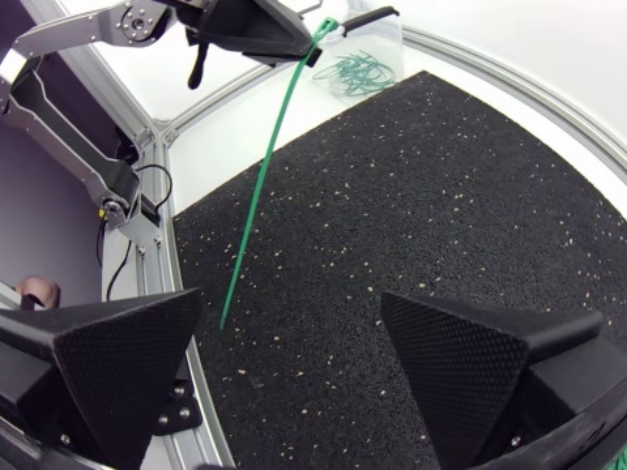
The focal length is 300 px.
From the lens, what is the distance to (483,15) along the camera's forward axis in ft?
1.275

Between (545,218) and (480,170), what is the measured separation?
116 mm

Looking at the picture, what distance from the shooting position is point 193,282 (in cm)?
42.3

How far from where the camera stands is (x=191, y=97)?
0.722 metres

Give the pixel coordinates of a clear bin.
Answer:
[387,42]

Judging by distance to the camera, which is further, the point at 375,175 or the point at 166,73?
the point at 166,73

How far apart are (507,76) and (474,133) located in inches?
7.10

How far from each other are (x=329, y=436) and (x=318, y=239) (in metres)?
0.245

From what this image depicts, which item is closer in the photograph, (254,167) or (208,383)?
(208,383)

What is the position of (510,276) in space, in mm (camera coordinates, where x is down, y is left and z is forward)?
(49, -222, 280)

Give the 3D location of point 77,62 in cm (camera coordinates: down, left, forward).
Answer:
(-42.8, 58.4, 46.9)

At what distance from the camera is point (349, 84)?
553mm

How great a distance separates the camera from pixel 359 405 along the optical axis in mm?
268

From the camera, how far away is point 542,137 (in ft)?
1.177

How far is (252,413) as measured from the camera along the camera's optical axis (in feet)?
0.964

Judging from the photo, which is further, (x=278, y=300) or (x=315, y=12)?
(x=315, y=12)

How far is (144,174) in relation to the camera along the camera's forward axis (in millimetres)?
622

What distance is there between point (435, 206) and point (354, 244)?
0.116 meters
